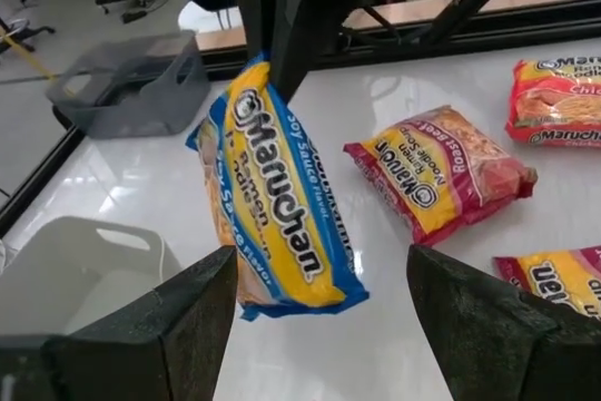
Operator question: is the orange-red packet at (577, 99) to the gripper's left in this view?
no
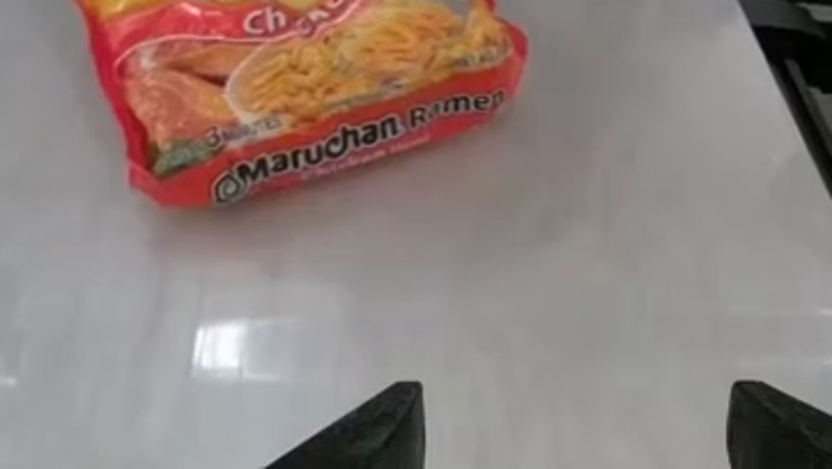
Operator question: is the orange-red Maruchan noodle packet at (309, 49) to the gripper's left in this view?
yes
